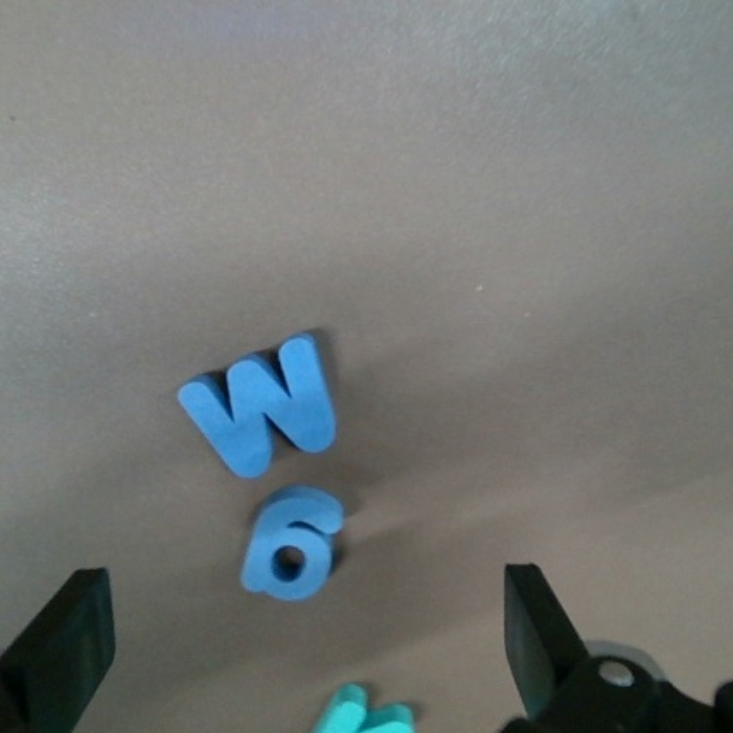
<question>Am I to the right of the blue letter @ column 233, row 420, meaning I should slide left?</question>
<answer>Yes.</answer>
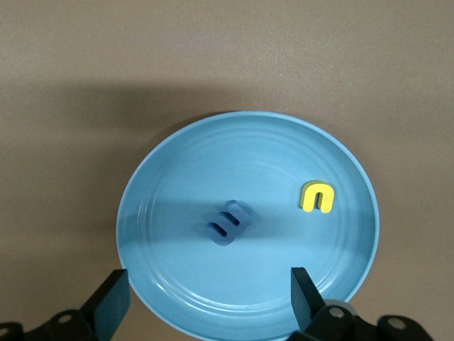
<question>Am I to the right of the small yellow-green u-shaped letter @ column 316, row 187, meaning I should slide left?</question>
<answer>No.</answer>
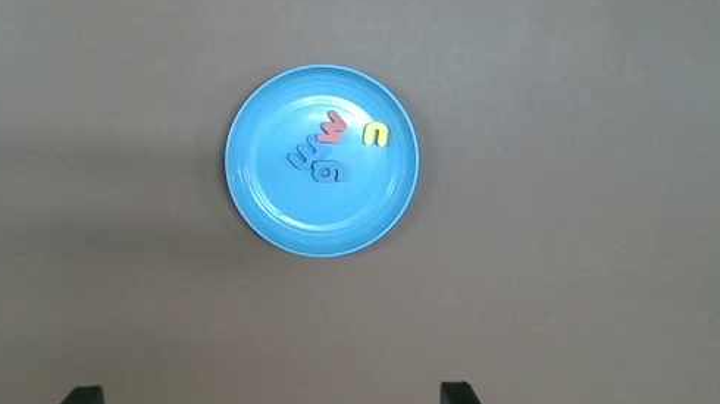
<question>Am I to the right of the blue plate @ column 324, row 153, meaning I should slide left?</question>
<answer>No.</answer>
